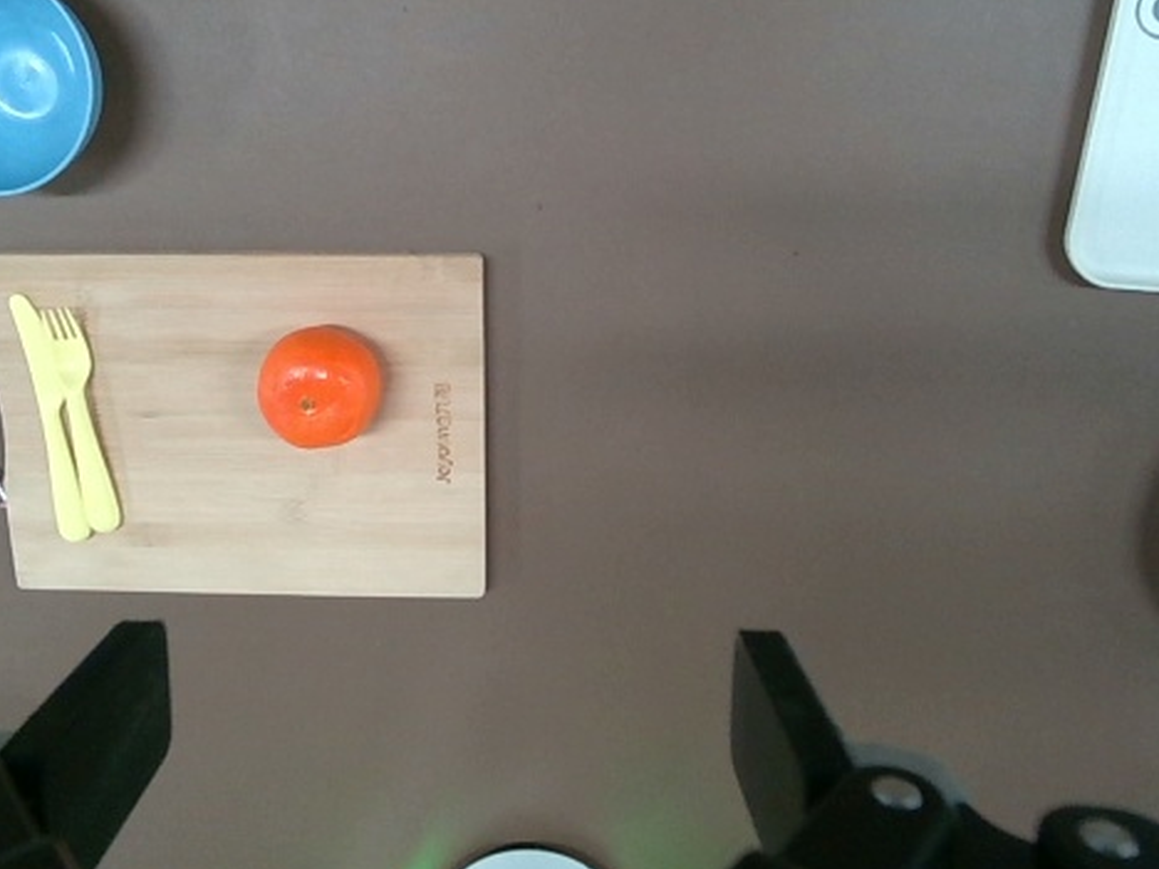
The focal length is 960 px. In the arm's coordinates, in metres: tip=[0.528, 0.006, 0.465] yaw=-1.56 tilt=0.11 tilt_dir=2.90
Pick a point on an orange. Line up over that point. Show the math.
Orange: pixel (318, 387)
Where the gripper would land: (515, 278)
Error right in the image ≈ -0.118 m
Error up in the image ≈ -0.053 m
Image right, in the arm's axes = (cos(yaw), sin(yaw)) = (cos(-1.56), sin(-1.56)) = (0.011, -1.000)
Image up, in the arm's axes = (-sin(yaw), cos(yaw)) = (1.000, 0.011)
Move = error right × image right + error up × image up = -0.118 × (0.011, -1.000) + (-0.053) × (1.000, 0.011) = (-0.054, 0.117) m
New position = tip + move = (0.528, 0.006) + (-0.054, 0.117) = (0.474, 0.123) m
Distance to move = √((-0.054)² + 0.117²) = 0.129 m
Lined up to begin with (within 0.02 m)? 0.129 ≥ 0.02, so no
